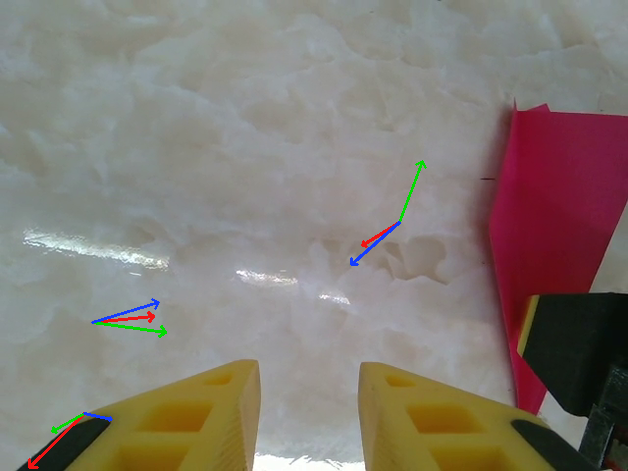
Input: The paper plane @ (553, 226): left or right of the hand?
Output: Right
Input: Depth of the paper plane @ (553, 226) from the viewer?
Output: 0.247 metres
